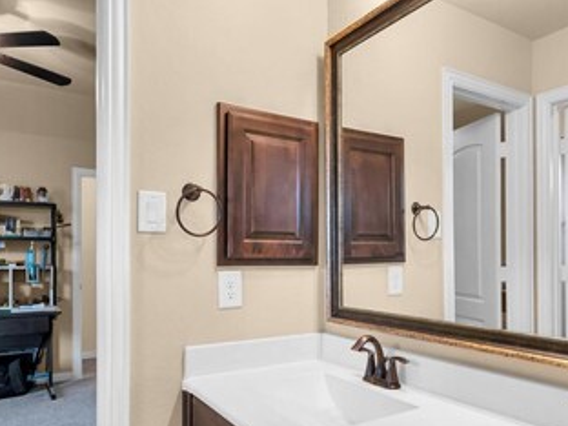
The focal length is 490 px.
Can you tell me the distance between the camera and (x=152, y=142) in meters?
1.63

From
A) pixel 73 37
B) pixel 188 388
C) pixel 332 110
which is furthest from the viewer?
pixel 73 37

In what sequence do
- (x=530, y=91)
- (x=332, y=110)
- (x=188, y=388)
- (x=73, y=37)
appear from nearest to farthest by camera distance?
(x=530, y=91) < (x=188, y=388) < (x=332, y=110) < (x=73, y=37)

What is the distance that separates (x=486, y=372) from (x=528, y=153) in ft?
1.82

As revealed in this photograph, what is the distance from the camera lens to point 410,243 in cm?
152

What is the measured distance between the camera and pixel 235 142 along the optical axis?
1739 millimetres

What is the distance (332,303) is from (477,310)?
645 millimetres

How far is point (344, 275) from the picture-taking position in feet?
5.72

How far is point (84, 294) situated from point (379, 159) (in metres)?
4.75

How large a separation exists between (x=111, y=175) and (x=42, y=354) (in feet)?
12.7

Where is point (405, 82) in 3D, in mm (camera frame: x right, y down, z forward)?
(394, -406, 1567)

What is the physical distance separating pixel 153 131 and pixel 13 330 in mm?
3522

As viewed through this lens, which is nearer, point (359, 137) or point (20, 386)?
point (359, 137)

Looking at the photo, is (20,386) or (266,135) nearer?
(266,135)

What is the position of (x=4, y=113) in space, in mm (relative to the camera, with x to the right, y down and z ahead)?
(-2520, -867, 4951)

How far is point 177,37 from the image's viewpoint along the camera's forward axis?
67.3 inches

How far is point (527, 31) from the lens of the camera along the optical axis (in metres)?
1.18

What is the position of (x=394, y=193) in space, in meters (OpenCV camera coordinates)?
(0.37, -0.06, 1.59)

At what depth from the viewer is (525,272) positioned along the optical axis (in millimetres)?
1121

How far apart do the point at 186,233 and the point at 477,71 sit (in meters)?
1.01

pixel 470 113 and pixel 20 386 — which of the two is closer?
pixel 470 113

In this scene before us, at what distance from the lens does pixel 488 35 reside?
1282 millimetres

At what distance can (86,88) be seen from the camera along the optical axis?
503cm
